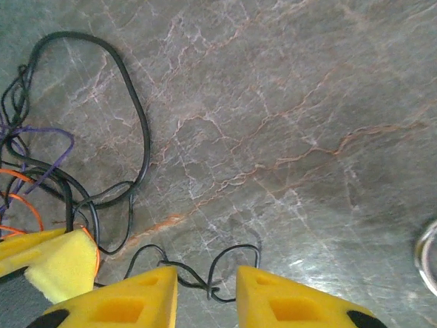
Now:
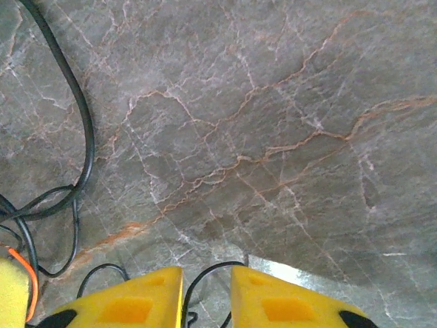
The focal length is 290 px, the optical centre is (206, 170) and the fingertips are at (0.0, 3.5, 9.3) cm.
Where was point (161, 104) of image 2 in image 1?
[201, 125]
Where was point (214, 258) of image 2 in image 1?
[235, 243]
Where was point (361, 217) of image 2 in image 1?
[347, 213]
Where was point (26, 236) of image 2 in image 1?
[95, 219]
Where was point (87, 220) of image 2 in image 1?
[139, 211]
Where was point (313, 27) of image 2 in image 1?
[311, 74]
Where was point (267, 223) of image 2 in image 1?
[276, 216]
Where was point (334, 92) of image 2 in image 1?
[326, 119]
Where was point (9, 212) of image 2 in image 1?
[84, 198]
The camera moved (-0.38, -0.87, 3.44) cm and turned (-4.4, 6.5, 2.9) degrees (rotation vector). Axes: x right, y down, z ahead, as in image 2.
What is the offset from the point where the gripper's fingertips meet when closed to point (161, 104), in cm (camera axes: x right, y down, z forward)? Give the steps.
Match in image 1: (201, 125)
Lens distortion: small
With the camera's turn undone = (201, 125) rotated by (4.4, -6.5, -2.9) degrees = (165, 103)
Shift in x = 165 - 161 = 4 px, too small to triangulate
Depth by eye ~ 10.1 cm
Right of the camera = (x - centre x) * depth / focal length = (161 - 206) * 10.1 / 290 = -1.6 cm
Down from the camera = (y - centre y) * depth / focal length = (104 - 170) * 10.1 / 290 = -2.3 cm
Offset = (right, down, depth) - fingertips = (-1.6, -2.3, 10.1) - (0.0, 3.5, 9.3) = (-1.6, -5.8, 0.8) cm
Between the fingers? no
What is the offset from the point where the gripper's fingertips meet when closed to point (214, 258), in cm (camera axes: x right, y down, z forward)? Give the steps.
Match in image 1: (235, 243)
Lens distortion: small
With the camera's turn undone = (235, 243) rotated by (4.4, -6.5, -2.9) degrees = (205, 219)
Shift in y = 219 - 258 = -39 px
Pixels from centre = 219 - 170 = 49 px
Depth = (focal length * move down - pixels from centre * move ahead) / shift = (290 * (-0.87) - 49 * 3.44) / (-39) = (-252.3 - 168.56) / (-39) = -420.86 / (-39) = 10.8 cm
Right of the camera = (x - centre x) * depth / focal length = (214 - 206) * 10.8 / 290 = 0.3 cm
Down from the camera = (y - centre y) * depth / focal length = (258 - 170) * 10.8 / 290 = 3.3 cm
Offset = (right, down, depth) - fingertips = (0.3, 3.3, 10.8) - (0.0, 3.5, 9.3) = (0.3, -0.2, 1.5) cm
Between the fingers? maybe
